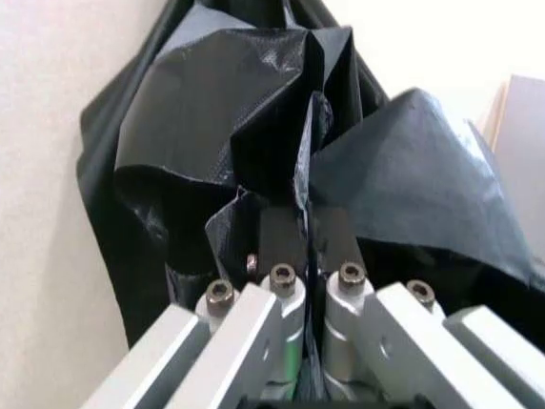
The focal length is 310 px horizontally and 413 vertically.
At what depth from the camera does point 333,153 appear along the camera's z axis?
137 millimetres

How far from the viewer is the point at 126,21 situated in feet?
0.80

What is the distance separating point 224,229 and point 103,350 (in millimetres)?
268

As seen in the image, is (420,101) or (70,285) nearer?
(420,101)

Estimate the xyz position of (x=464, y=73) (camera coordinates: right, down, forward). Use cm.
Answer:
(31.6, -16.1, 50.6)

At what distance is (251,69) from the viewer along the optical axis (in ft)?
0.42

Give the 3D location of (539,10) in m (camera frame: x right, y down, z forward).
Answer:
(0.495, -0.269, 0.571)

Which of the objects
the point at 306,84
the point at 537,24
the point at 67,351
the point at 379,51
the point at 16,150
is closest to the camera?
the point at 306,84

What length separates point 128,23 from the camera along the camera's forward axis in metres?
0.25

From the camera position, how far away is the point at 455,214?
128 mm

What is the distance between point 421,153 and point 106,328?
0.31m

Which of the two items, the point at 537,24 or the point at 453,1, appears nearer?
the point at 453,1

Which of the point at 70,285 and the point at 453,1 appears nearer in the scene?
the point at 70,285

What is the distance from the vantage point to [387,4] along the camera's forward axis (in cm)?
38.1

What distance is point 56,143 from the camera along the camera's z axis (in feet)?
0.80

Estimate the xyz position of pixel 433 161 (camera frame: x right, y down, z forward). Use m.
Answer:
(0.070, -0.014, 0.134)

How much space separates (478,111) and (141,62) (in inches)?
22.90

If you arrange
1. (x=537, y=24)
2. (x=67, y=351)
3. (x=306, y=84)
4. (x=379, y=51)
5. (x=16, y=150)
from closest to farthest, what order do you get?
(x=306, y=84) < (x=16, y=150) < (x=67, y=351) < (x=379, y=51) < (x=537, y=24)

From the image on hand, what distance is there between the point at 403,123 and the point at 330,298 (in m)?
0.08

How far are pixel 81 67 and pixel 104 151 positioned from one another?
6.4 cm

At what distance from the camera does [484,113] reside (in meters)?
0.58

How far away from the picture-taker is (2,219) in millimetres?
240

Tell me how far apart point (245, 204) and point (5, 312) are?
0.860 feet
